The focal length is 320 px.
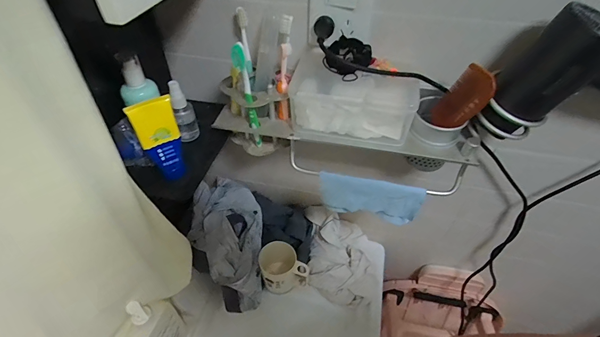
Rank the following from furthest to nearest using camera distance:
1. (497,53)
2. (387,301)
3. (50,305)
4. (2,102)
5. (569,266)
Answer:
(387,301) → (569,266) → (497,53) → (50,305) → (2,102)

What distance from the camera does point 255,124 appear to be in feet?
1.63

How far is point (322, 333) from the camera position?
2.370 feet

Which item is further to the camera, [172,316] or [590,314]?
[590,314]

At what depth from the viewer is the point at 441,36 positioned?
513 mm

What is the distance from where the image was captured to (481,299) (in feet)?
2.71

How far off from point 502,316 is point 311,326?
0.51 m

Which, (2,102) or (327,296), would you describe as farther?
(327,296)

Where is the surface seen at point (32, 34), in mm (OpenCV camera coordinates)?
(-224, -113, 271)

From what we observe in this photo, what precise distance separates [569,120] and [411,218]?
0.26 metres

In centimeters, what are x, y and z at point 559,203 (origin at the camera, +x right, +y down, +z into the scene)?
(46.4, 6.2, 57.8)

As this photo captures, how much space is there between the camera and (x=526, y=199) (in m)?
0.58

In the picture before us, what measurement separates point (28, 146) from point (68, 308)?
0.713 feet

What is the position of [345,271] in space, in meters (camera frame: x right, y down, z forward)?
(0.099, 0.224, 0.705)

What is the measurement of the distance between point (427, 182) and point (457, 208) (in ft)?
0.36

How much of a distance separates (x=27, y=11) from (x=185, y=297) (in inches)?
23.00

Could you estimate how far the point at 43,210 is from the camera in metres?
0.32

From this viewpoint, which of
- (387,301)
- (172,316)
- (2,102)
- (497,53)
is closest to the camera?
(2,102)

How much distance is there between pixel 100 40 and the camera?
1.462 ft

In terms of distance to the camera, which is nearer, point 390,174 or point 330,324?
point 390,174

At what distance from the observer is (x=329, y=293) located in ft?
2.37

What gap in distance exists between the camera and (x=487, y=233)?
686 mm

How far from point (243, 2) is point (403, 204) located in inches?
15.45
